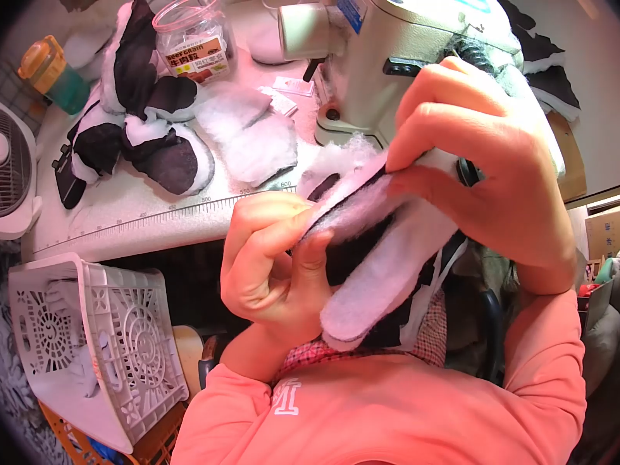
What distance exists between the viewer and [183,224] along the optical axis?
26.9cm

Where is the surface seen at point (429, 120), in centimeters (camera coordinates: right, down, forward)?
(4.5, -4.3, 7.5)

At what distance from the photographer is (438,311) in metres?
0.399

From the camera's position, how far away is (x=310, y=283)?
13.0 centimetres

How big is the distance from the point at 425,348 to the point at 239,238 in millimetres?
382

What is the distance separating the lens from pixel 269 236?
0.116m

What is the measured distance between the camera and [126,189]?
0.268 metres

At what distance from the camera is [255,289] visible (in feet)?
0.405

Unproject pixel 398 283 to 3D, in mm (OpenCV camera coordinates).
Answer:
(51, 30, 130)

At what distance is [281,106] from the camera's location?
0.288 m

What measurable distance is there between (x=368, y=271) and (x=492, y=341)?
42.1cm

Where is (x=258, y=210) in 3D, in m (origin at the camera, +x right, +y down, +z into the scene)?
(-0.028, -0.012, 0.126)

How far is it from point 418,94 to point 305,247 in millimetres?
92

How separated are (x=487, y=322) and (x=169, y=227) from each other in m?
0.563

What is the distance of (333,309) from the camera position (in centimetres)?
13.0

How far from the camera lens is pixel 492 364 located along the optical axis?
0.326m
